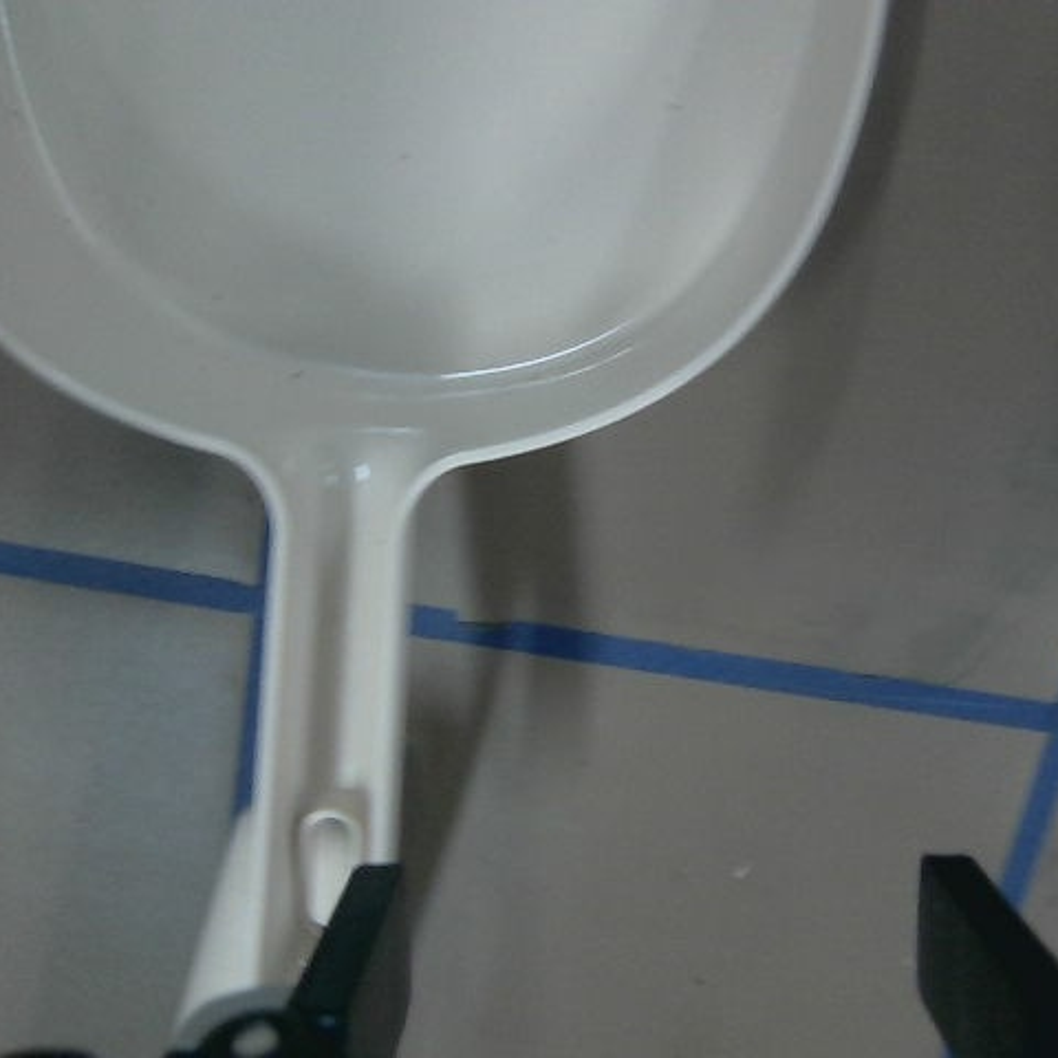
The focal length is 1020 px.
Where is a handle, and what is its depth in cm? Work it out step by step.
Position in the image: (320, 816)
Edges: (281, 984), (358, 434)
Size in the image = √((358 - 281)² + (984 - 434)²) = 555 px
True size ≈ 12.5 cm
Distance from the camera = focal length × true size / size in the image = 1020 × 12.5 / 555 = 23.0 cm
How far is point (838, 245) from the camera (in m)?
0.277
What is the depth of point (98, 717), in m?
0.308
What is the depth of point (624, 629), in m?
0.303
